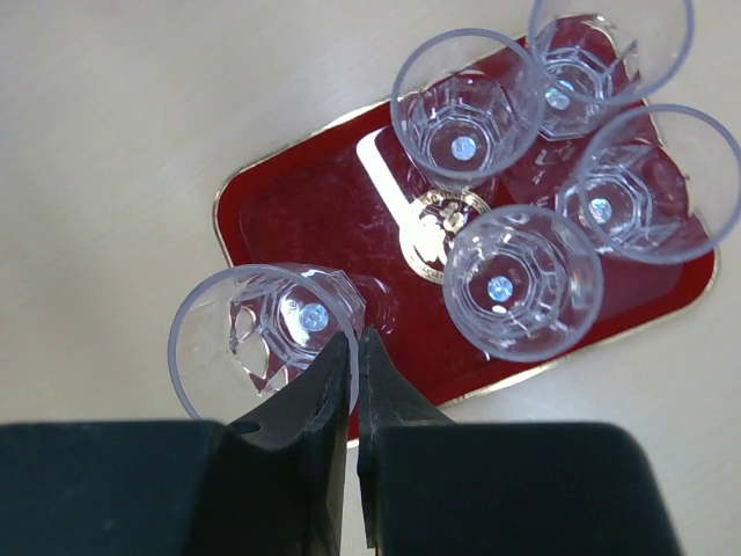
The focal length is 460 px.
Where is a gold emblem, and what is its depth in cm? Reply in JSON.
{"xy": [444, 213], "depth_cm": 25.9}
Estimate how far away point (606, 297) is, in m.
0.243
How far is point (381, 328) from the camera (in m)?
0.262
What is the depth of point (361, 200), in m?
0.265
